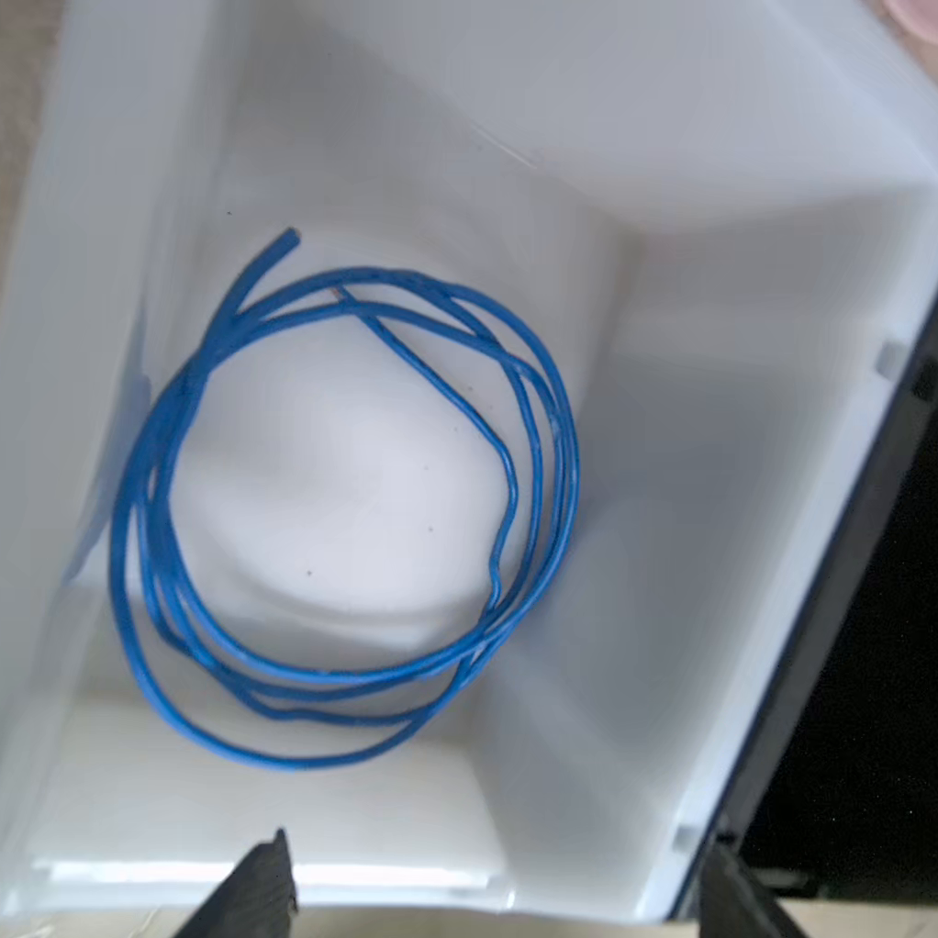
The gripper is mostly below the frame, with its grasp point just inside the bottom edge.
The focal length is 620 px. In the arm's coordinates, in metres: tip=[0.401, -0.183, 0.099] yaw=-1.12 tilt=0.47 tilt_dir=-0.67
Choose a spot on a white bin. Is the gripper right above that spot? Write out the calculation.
White bin: pixel (745, 476)
Going straight down, the gripper lands at: (372, 678)
Offset right in the picture ≈ 0.061 m
Offset up in the picture ≈ 0.053 m
Picture right, in the arm's axes = (cos(yaw), sin(yaw)) = (cos(-1.12), sin(-1.12)) = (0.436, -0.900)
Picture up, in the arm's axes = (-sin(yaw), cos(yaw)) = (0.900, 0.436)
Move = offset right · picture right + offset up · picture up = 0.061 · (0.436, -0.900) + 0.053 · (0.900, 0.436) = (0.074, -0.032) m
Target = tip + move = (0.401, -0.183) + (0.074, -0.032) = (0.475, -0.215) m
Length of the move = √(0.074² + (-0.032)²) = 0.081 m
Lined up (within 0.02 m)? 0.081 ≥ 0.02, so no
